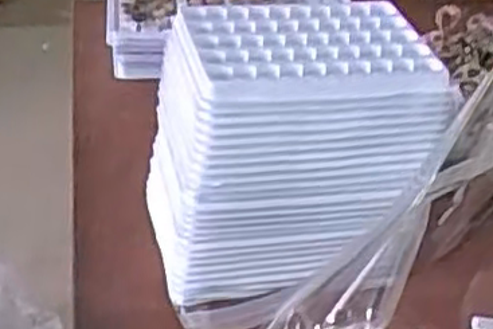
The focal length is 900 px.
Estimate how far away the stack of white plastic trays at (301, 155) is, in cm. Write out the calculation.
Opposite edges: (156, 105), (457, 105)
True size: about 16.3 cm
Size in the image = 457 - 156 = 301 px
Distance from the camera = focal length * true size / size in the image = 900 * 16.3 / 301 = 48.7 cm
